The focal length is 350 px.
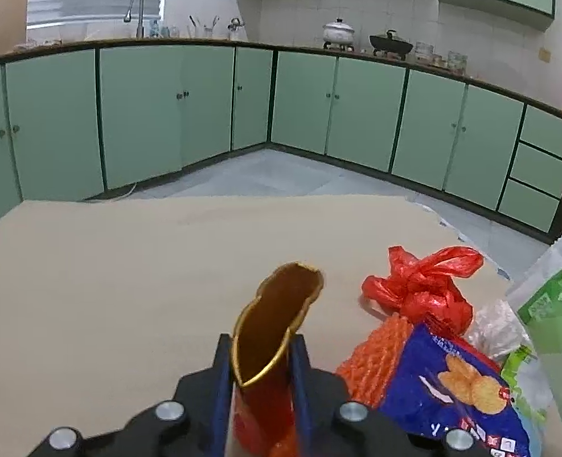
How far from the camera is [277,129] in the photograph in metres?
2.489

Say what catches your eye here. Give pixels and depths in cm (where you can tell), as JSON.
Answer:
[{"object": "red plastic bag", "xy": [425, 287], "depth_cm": 23.4}, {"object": "beige table", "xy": [77, 298], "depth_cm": 23.6}, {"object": "blue snack bag", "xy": [453, 395], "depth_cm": 14.1}, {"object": "orange net", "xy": [373, 355]}]

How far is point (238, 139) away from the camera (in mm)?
2258

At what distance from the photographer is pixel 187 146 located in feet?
6.175

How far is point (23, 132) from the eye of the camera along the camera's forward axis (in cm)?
106.8

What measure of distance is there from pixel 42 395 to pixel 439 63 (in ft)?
7.646

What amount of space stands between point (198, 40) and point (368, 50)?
1.357 metres

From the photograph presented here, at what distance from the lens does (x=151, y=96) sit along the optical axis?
5.103ft

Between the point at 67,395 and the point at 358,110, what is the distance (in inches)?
87.31

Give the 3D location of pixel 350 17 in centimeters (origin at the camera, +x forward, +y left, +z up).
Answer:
(235.8, -55.5, 166.0)

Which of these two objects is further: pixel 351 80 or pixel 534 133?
pixel 351 80

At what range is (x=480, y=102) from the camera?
5.503 feet

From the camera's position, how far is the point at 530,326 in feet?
0.505

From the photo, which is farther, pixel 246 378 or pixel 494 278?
pixel 494 278

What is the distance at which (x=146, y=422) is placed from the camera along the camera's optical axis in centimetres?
6.7

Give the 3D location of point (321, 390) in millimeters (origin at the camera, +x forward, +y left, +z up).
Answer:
(88, -12, -44)

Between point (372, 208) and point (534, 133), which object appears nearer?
point (372, 208)

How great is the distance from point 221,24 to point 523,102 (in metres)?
2.170
